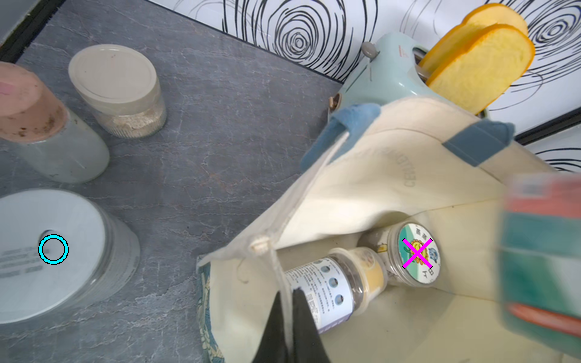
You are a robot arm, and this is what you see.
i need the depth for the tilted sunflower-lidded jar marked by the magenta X about 9.5 inches
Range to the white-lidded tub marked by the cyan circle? about 5.7 inches
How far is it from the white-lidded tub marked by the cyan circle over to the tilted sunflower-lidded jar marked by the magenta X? about 13.3 inches
